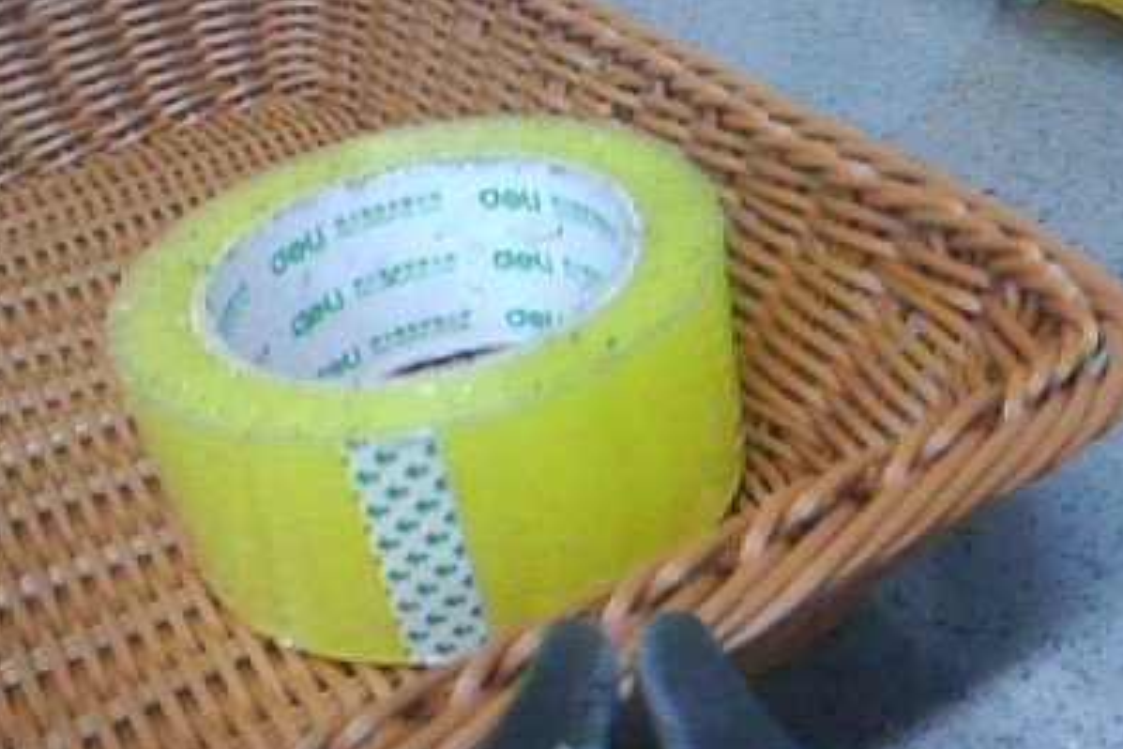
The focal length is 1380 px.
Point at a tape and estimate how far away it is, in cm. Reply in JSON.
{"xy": [519, 401], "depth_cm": 20.9}
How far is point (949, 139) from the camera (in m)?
0.411
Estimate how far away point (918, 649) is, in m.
0.251
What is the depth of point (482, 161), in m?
0.279
